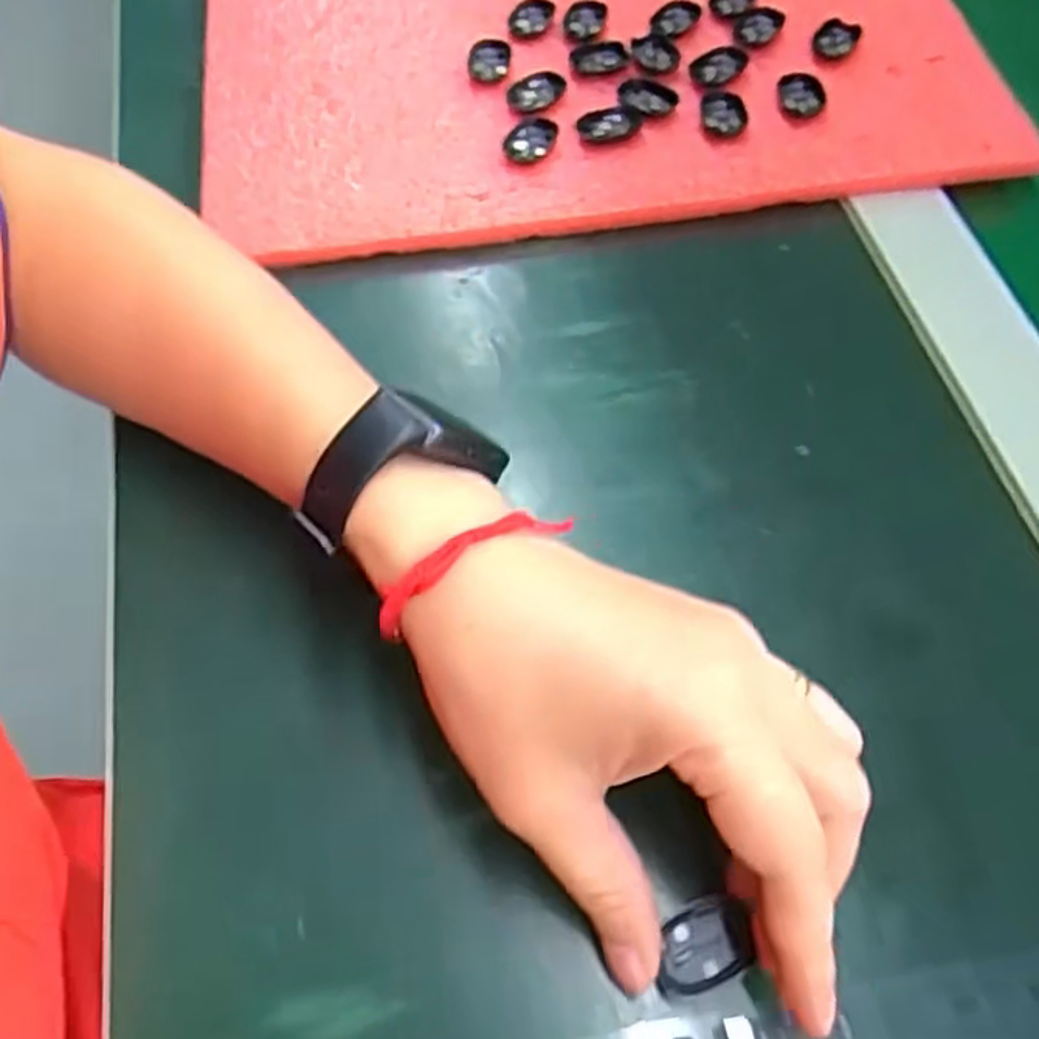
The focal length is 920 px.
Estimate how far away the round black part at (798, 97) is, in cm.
39.8
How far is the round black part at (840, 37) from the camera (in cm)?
41.7
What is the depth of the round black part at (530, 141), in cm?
38.7
